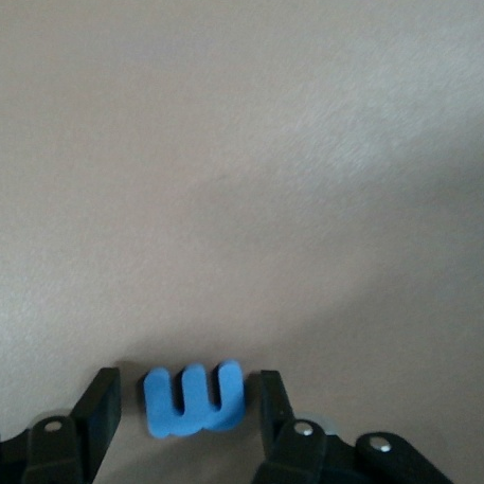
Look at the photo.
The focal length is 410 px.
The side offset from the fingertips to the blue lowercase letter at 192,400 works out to 0.2 cm to the right.
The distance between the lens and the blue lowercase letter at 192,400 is 15.1 cm.
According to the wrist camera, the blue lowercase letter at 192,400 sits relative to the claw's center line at 0.7 cm up.
